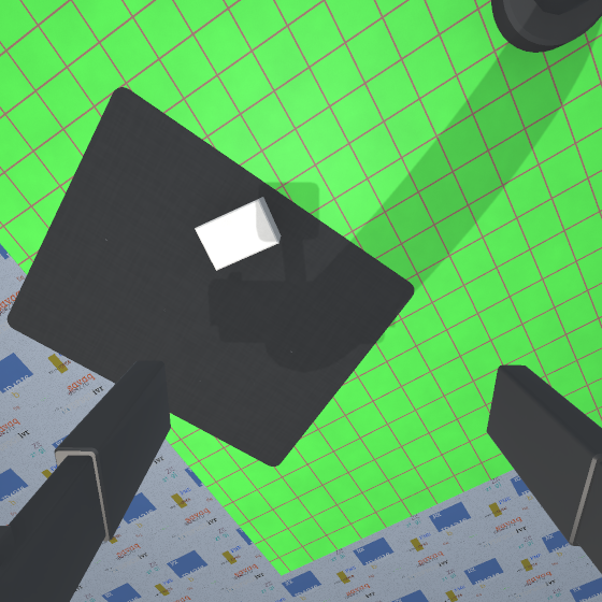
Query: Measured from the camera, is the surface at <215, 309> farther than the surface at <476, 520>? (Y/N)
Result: N.
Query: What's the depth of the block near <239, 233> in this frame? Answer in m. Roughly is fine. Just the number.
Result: 0.33
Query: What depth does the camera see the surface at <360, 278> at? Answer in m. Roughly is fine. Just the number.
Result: 0.39
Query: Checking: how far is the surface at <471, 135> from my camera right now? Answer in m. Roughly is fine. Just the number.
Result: 0.35
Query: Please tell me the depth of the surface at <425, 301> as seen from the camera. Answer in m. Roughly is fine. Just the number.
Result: 0.40
